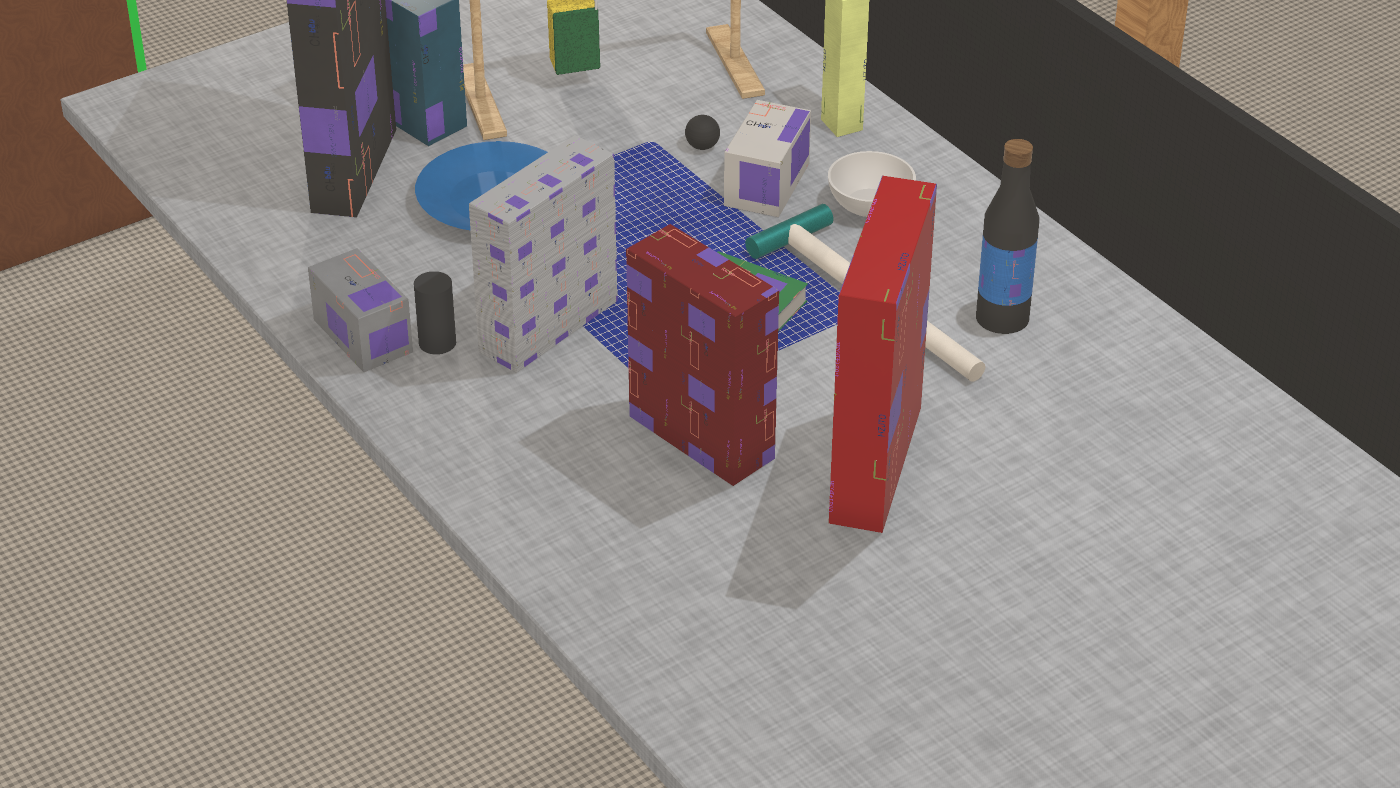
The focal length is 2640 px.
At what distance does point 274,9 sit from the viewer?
5.05 metres

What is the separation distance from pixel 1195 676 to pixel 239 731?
1.55m

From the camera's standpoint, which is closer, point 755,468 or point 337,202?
point 755,468

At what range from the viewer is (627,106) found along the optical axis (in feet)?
10.80

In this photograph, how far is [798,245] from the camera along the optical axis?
3040mm

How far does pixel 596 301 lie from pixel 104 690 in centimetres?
113.2

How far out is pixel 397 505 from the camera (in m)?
3.96

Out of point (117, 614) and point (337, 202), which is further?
point (117, 614)

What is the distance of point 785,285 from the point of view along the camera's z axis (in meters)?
2.97

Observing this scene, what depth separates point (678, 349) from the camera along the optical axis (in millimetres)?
2700

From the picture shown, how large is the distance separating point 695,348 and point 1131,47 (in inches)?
26.42

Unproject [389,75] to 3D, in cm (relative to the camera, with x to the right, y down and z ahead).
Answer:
(-37.5, -38.5, 318.8)

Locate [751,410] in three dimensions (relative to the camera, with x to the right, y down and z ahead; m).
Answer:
(0.053, 0.017, 2.700)

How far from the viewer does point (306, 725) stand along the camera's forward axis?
3.62 metres

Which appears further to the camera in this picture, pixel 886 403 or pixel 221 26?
pixel 221 26

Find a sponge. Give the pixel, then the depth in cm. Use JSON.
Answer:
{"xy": [573, 35], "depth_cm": 326.8}

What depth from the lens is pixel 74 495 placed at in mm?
3976

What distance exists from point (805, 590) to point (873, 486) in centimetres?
12.7
